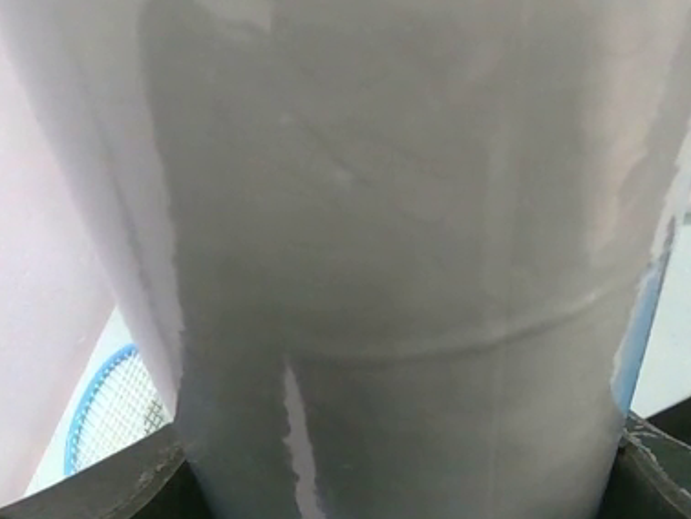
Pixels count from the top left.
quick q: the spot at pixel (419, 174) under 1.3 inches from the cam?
No
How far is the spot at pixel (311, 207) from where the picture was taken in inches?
The spot at pixel (311, 207) sits about 2.3 inches away.
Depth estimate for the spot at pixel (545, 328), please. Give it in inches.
It's 2.7 inches away.
